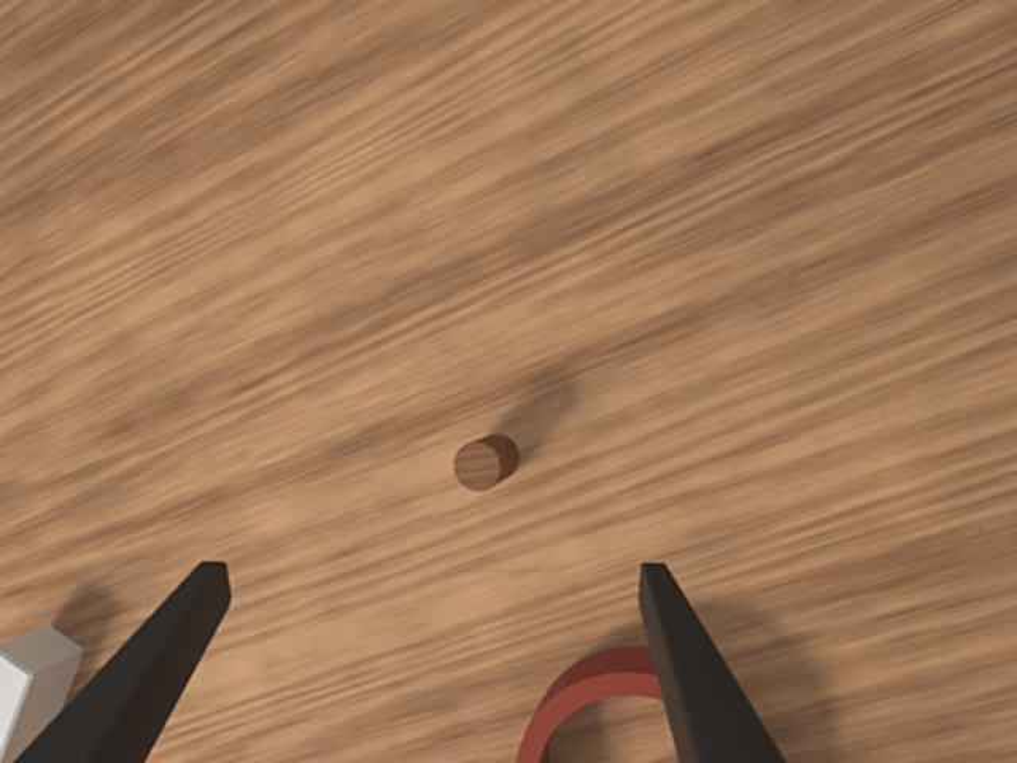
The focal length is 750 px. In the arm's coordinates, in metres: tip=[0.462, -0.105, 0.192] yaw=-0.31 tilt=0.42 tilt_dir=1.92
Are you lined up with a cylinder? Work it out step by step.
Cylinder: at (487, 461)
Spot straight below the gripper: (581, 460)
Error right in the image ≈ -0.030 m
Error up in the image ≈ 0.002 m
Image right, in the arm's axes = (cos(yaw), sin(yaw)) = (cos(-0.31), sin(-0.31)) = (0.952, -0.305)
Image up, in the arm's axes = (-sin(yaw), cos(yaw)) = (0.305, 0.952)
Move = error right × image right + error up × image up = -0.030 × (0.952, -0.305) + 0.002 × (0.305, 0.952) = (-0.028, 0.011) m
Target = tip + move = (0.462, -0.105) + (-0.028, 0.011) = (0.434, -0.094) m
Length of the move = √((-0.028)² + 0.011²) = 0.030 m
Lined up (within 0.02 m)? 0.030 ≥ 0.02, so no
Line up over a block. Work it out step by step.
Block: at (34, 685)
Spot straight below the gripper: (581, 460)
Error right in the image ≈ -0.241 m
Error up in the image ≈ -0.107 m
Image right, in the arm's axes = (cos(yaw), sin(yaw)) = (cos(-0.31), sin(-0.31)) = (0.952, -0.305)
Image up, in the arm's axes = (-sin(yaw), cos(yaw)) = (0.305, 0.952)
Move = error right × image right + error up × image up = -0.241 × (0.952, -0.305) + (-0.107) × (0.305, 0.952) = (-0.262, -0.028) m
Target = tip + move = (0.462, -0.105) + (-0.262, -0.028) = (0.200, -0.133) m
Length of the move = √((-0.262)² + (-0.028)²) = 0.263 m
Lined up already (within 0.02 m)? 0.263 ≥ 0.02, so no
